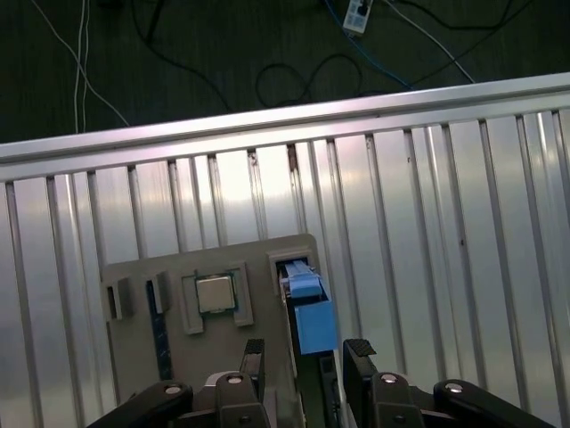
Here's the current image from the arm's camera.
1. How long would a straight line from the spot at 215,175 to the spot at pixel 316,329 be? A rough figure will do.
About 215 mm.
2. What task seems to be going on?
The robot seems to be working on putting together or taking apart computer parts on a grey board.
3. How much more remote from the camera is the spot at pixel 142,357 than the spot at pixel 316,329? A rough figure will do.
About 145 mm.
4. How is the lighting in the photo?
The metal table is brightly lit with a glare near its upper middle, while the floor behind it is dark.
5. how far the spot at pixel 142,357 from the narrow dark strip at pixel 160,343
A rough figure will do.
About 31 mm.
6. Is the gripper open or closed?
The gripper is open, with a gap between its two black fingers.
